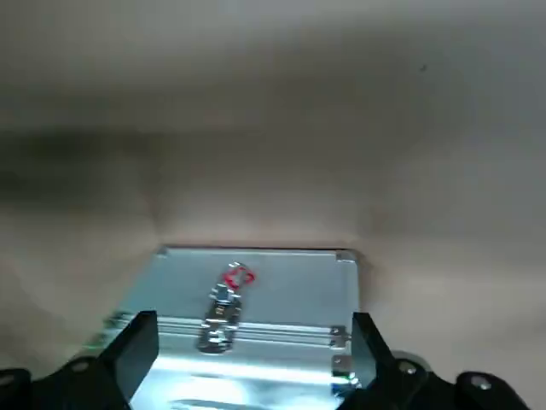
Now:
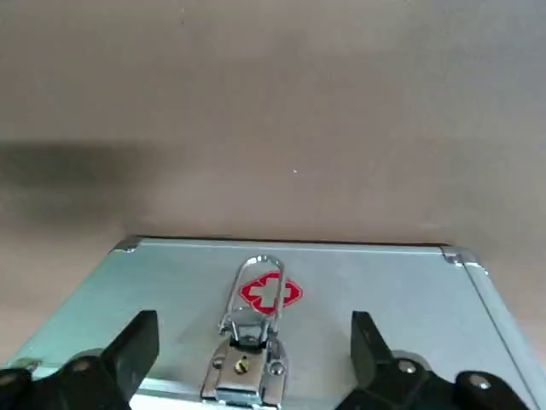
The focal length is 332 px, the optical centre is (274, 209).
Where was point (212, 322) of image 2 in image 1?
[207, 296]
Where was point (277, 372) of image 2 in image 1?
[235, 316]
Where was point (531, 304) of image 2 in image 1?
[395, 284]
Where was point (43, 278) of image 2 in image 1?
[106, 273]
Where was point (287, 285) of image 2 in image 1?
[247, 276]
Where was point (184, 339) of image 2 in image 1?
[194, 304]
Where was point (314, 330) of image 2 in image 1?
[256, 299]
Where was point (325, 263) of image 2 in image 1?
[269, 264]
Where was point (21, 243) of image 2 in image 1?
[93, 251]
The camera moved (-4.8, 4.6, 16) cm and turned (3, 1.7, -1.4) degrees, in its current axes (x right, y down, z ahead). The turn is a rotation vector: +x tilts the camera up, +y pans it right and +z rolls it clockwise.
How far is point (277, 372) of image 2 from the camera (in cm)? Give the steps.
Same point in image 1: (235, 316)
Lens distortion: small
Corrected for the turn = (235, 316) rotated by (-3, -1.7, 1.4) degrees = (221, 335)
Shift in x = 221 - 277 = -56 px
Pixels from centre = 221 - 274 = -53 px
Depth = (focal length * move right - pixels from centre * move ahead) / shift = (332 * (-4.8) - (-53) * 16) / (-56) = (-1593.6 - (-848)) / (-56) = -745.6 / (-56) = 13.3 cm
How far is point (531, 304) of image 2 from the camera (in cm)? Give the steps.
Same point in image 1: (395, 284)
Lens distortion: small
Corrected for the turn = (395, 284) rotated by (-3, -1.7, 1.4) degrees = (383, 304)
Shift in x = 383 - 531 = -148 px
Pixels from centre = 383 - 274 = 109 px
Depth = (focal length * move right - pixels from centre * move ahead) / shift = (332 * (-4.8) - 109 * 16) / (-148) = (-1593.6 - 1744) / (-148) = -3337.6 / (-148) = 22.6 cm
